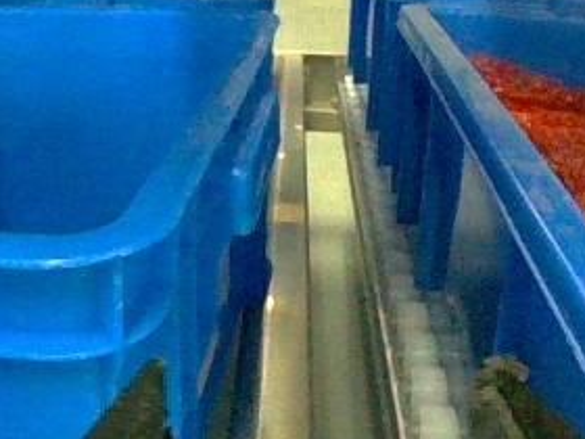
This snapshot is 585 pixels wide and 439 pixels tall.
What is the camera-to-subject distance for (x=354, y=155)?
2.644ft

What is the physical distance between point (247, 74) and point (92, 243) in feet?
0.586

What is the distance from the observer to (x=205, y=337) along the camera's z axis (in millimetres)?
310

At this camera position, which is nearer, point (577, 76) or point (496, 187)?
point (496, 187)

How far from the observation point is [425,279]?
56.2 centimetres

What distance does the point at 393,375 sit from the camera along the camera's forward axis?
20.15 inches

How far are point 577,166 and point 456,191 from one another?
3.10 inches

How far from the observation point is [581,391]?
24.4 centimetres

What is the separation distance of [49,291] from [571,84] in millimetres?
525

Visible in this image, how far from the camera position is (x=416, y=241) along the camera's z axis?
24.91 inches

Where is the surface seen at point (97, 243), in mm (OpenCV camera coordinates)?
(-47, 6, 199)

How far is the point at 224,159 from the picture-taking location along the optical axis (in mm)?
304

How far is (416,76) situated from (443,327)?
175mm

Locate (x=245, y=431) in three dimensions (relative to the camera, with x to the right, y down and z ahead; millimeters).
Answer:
(-26, 118, 467)

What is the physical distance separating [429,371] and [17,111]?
29.8cm

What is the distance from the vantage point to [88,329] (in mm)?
210

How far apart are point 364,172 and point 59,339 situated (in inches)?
22.37

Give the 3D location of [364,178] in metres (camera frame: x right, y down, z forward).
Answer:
(0.063, -0.036, 0.748)

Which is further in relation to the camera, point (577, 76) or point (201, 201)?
point (577, 76)

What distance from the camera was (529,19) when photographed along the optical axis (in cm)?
61.4
